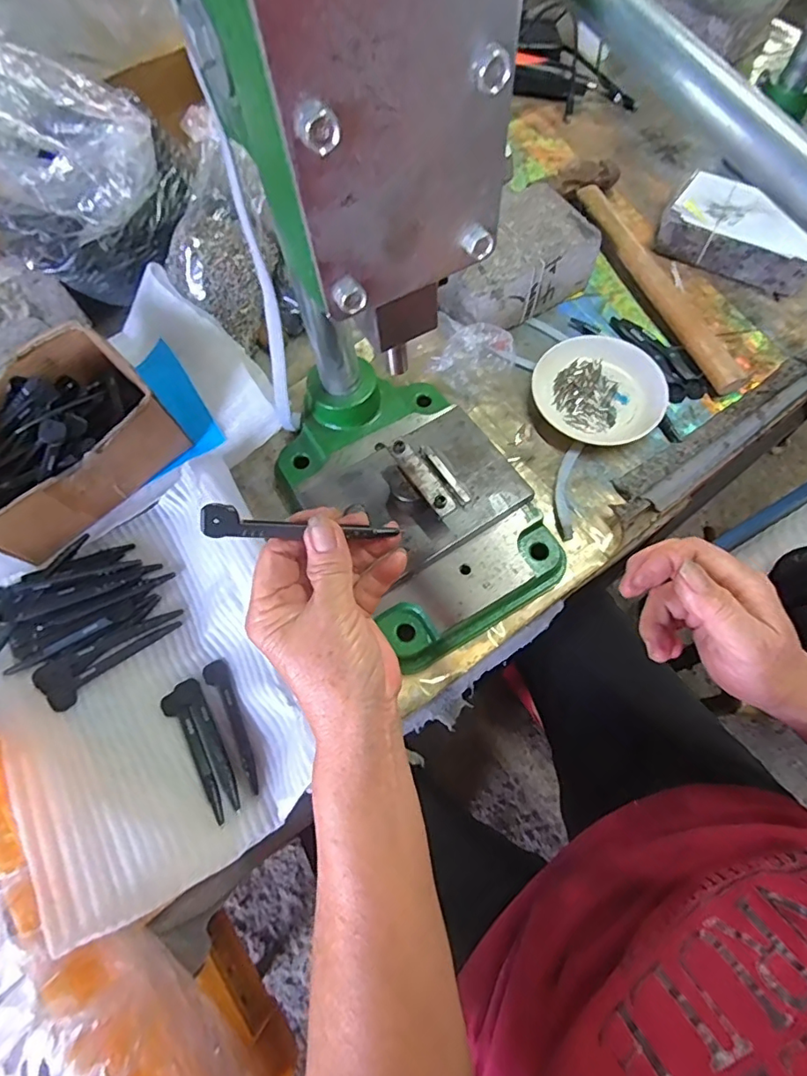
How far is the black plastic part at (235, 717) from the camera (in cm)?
37.7
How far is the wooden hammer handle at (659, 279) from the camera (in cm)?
54.2
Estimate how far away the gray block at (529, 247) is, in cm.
52.4
